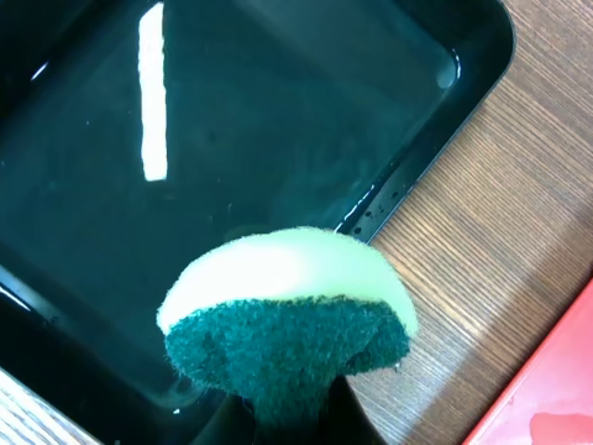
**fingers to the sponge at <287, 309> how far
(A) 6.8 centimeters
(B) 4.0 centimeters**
B

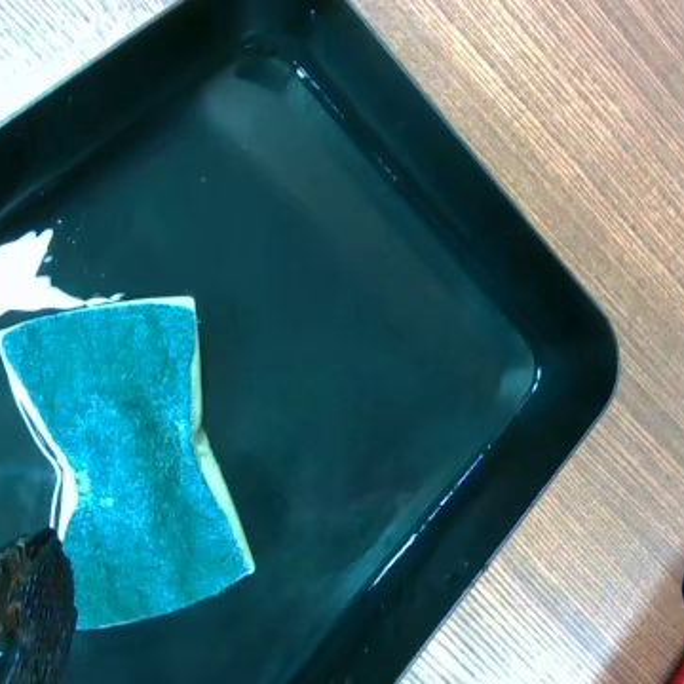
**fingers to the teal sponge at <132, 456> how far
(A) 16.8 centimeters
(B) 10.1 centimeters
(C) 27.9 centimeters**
B

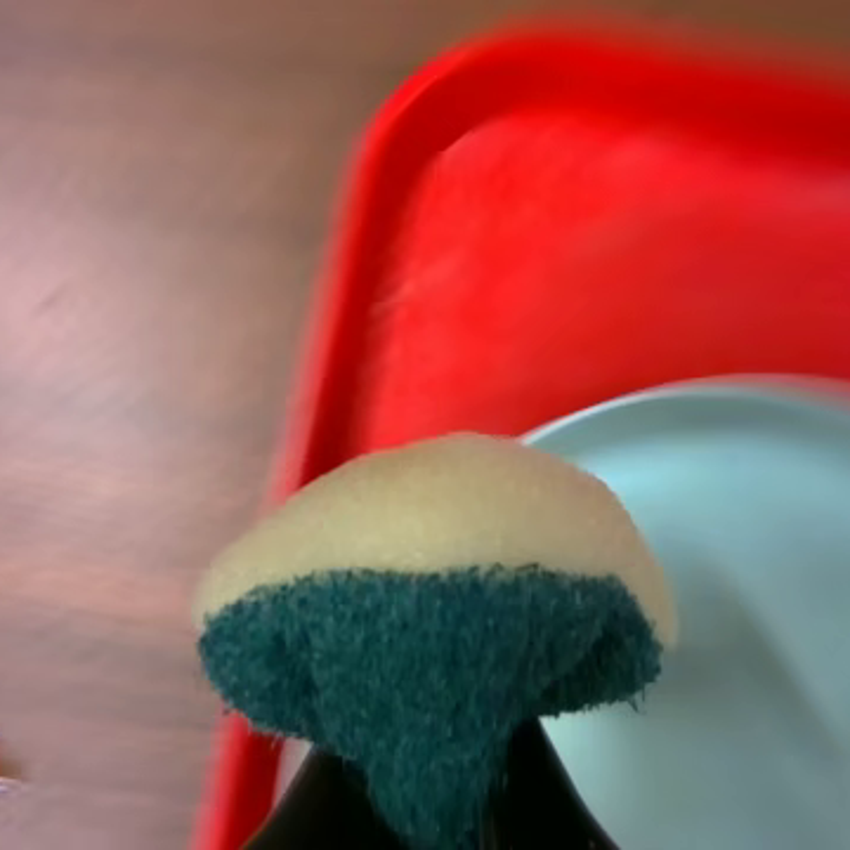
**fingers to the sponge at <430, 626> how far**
3.2 centimeters

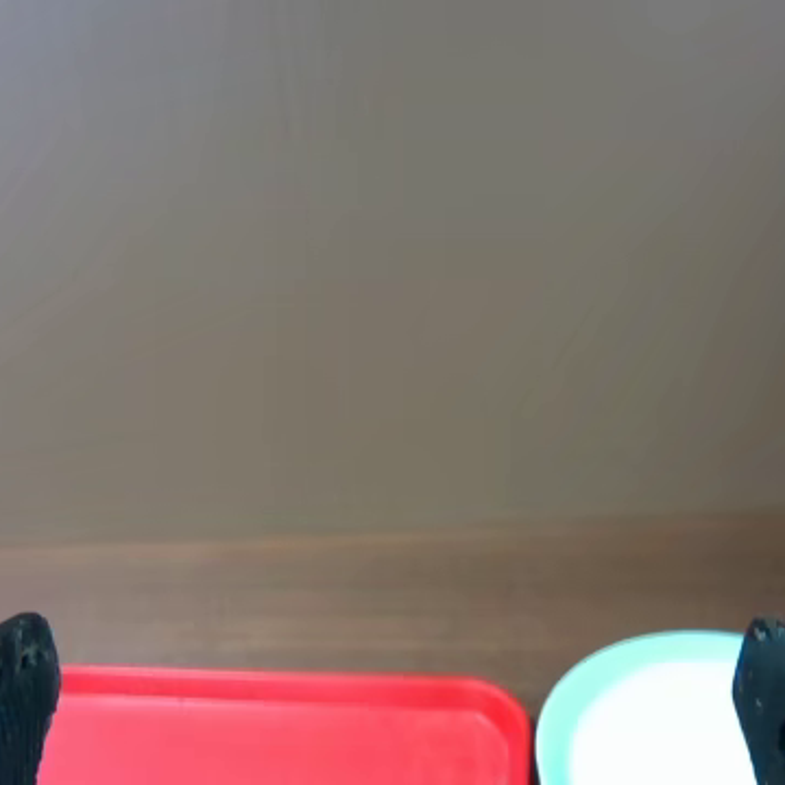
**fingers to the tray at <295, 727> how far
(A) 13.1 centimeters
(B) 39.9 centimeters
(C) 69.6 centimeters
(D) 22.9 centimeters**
B

